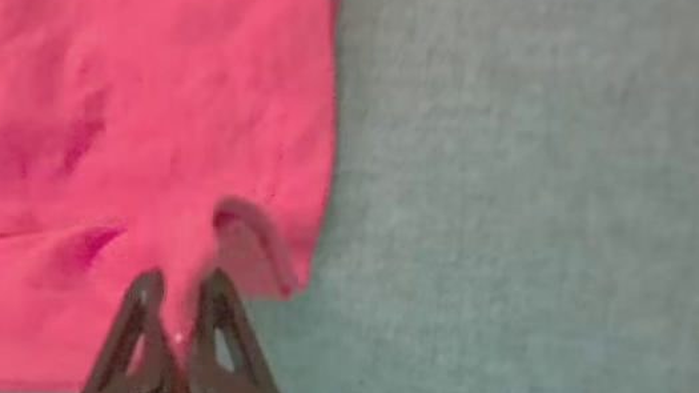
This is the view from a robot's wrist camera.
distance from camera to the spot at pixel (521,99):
15.6 cm
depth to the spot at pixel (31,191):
15.6 cm
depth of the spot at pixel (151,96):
15.5 cm
